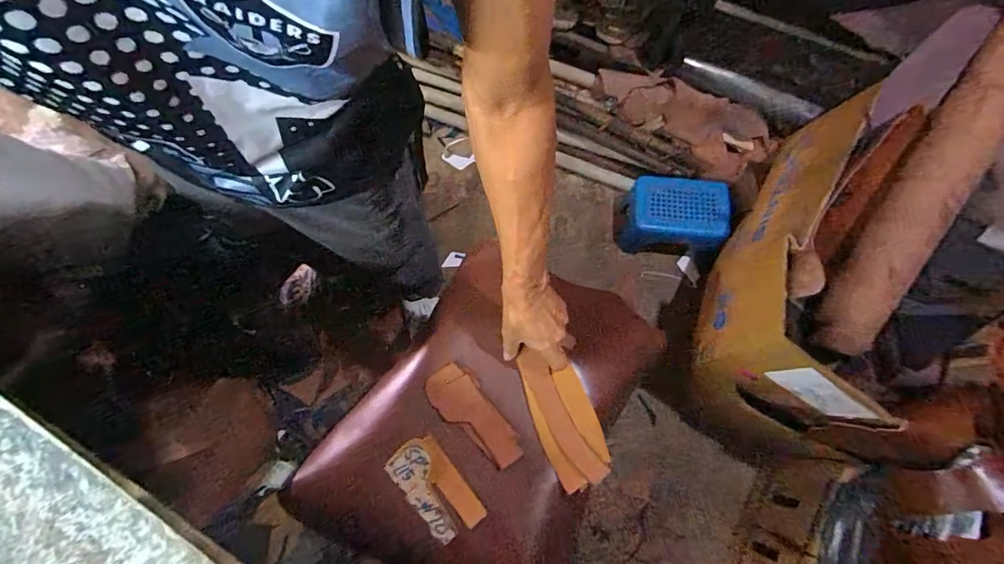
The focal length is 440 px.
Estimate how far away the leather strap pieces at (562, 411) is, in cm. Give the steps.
Endpoints: (527, 347), (579, 490)
Real size ~ 20.5 cm
Size in the image = sqrt((579 - 527)**2 + (490 - 347)**2) = 152 px
Depth = focal length * real size / size in the image = 440 * 20.5 / 152 = 59.3 cm
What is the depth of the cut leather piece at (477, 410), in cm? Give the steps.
Endpoints: (435, 372), (513, 464)
Real size ~ 16.4 cm
Size in the image = sqrt((513 - 435)**2 + (464 - 372)**2) = 121 px
Depth = focal length * real size / size in the image = 440 * 16.4 / 121 = 59.6 cm
